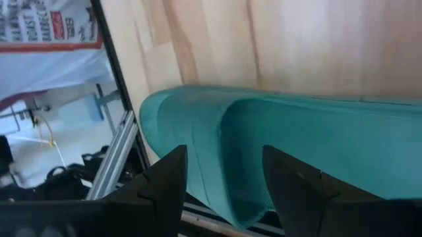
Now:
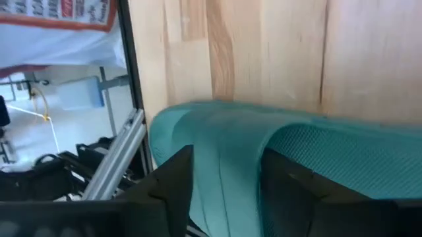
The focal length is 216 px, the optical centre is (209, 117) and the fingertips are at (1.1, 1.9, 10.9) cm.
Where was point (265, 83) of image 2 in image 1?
[220, 72]
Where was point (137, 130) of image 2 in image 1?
[130, 128]
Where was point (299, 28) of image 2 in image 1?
[233, 24]
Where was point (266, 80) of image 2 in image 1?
[220, 69]
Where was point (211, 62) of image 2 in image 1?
[177, 59]
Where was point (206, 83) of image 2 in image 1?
[176, 77]
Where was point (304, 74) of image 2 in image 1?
[245, 59]
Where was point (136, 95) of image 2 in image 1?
[125, 98]
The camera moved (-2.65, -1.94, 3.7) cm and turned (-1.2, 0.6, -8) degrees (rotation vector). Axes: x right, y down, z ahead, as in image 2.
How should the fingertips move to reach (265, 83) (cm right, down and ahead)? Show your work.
Same point in image 1: (220, 72)
Lens distortion: small
Without the rotation = (220, 72) rotated by (1.2, -0.6, 8) degrees = (224, 69)
Disparity in x = 224 − 265 = -41 px
Pixels from centre = 224 − 209 = 15 px
Depth = (focal length × move right − pixels from centre × move ahead) / disparity = (216 × (-2.65) − 15 × 3.7) / (-41) = (-572.4 − 55.5) / (-41) = -627.9 / (-41) = 15.3 cm
Right of the camera = (x − centre x) × depth / focal length = (265 − 209) × 15.3 / 216 = 4.0 cm
Down from the camera = (y − centre y) × depth / focal length = (83 − 117) × 15.3 / 216 = -2.4 cm
Offset = (right, down, depth) − fingertips = (4.0, -2.4, 15.3) − (1.1, 1.9, 10.9) = (2.9, -4.3, 4.4) cm
Would the fingertips close on that exact spot? no
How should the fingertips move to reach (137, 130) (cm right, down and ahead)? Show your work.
Same point in image 1: (130, 128)
Lens distortion: small
Without the rotation = (130, 128) rotated by (1.2, -0.6, 8) degrees = (127, 112)
Disparity in y = 112 − 130 = -18 px
Pixels from centre = 112 − 117 = -5 px
Depth = (focal length × move down − pixels from centre × move ahead) / disparity = (216 × (-1.94) − (-5) × 3.7) / (-18) = (-419.04 − (-18.5)) / (-18) = -400.54 / (-18) = 22.3 cm
Right of the camera = (x − centre x) × depth / focal length = (137 − 209) × 22.3 / 216 = -7.4 cm
Down from the camera = (y − centre y) × depth / focal length = (130 − 117) × 22.3 / 216 = 1.3 cm
Offset = (right, down, depth) − fingertips = (-7.4, 1.3, 22.3) − (1.1, 1.9, 10.9) = (-8.5, -0.6, 11.4) cm
Would the fingertips close on that exact spot? no
